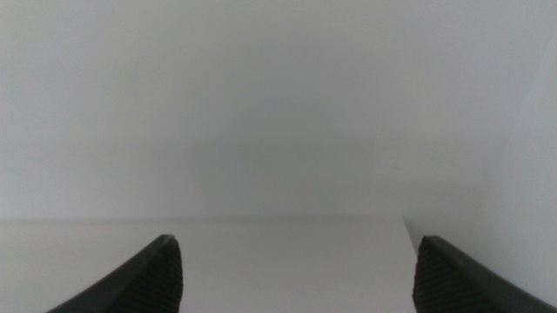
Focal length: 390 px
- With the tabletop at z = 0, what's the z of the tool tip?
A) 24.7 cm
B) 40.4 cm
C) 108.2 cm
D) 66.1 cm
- B)
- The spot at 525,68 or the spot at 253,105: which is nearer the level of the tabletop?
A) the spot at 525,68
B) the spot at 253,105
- B)
